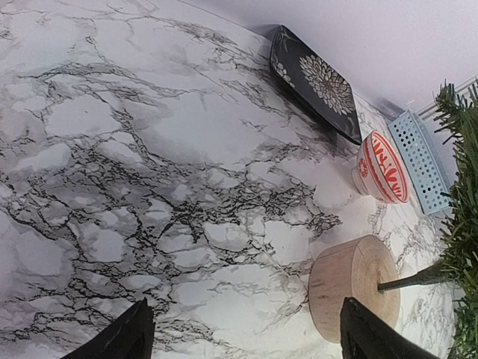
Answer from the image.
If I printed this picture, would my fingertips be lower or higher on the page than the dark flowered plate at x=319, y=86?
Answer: Lower.
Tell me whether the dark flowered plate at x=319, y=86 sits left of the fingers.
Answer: No.
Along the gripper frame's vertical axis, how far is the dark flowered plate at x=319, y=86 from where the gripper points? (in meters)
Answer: 0.074 m up.
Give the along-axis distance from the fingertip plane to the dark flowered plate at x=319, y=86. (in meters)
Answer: 0.373 m.
